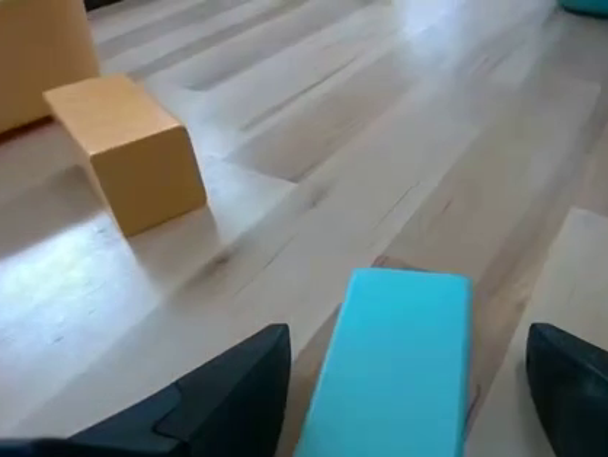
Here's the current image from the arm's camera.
[request] Which way is the teal block @ 390,384 from the fingertips, left or right, and how far?
[reply] left 6 millimeters
